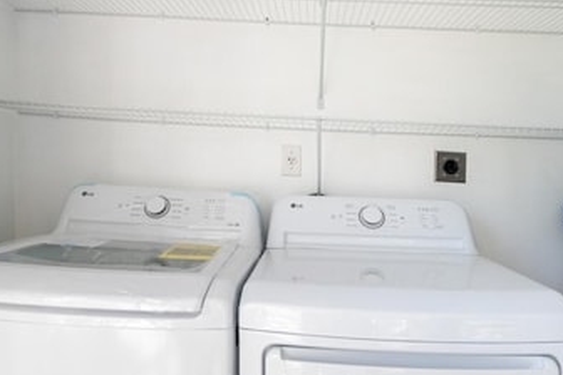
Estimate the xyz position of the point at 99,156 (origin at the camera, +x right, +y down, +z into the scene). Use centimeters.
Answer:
(-69, -13, 157)

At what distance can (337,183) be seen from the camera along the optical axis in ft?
4.98

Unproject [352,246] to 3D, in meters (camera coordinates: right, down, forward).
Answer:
(0.23, 0.19, 1.29)

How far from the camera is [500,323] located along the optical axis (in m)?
0.76

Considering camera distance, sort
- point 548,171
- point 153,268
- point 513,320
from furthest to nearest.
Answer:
point 548,171, point 153,268, point 513,320

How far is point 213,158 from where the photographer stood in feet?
5.04

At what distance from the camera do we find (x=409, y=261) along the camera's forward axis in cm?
111

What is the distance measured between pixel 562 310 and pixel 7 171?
1790 mm

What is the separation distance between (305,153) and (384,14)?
1.91ft

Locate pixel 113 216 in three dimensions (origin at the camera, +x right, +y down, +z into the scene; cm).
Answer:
(-55, 9, 137)

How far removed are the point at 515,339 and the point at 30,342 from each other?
3.13 ft

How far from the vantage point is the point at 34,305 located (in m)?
0.86

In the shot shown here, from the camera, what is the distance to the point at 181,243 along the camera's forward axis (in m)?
1.27

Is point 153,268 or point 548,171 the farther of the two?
point 548,171

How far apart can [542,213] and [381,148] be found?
66 cm

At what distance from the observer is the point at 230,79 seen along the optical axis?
151 cm

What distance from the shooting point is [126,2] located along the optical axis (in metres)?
1.44

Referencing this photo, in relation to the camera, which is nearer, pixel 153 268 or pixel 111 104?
pixel 153 268

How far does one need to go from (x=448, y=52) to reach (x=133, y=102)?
1214mm

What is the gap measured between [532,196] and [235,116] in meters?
1.16

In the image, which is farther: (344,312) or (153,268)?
(153,268)

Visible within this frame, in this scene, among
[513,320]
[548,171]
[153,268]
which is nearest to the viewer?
[513,320]

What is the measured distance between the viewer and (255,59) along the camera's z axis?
1.50 m
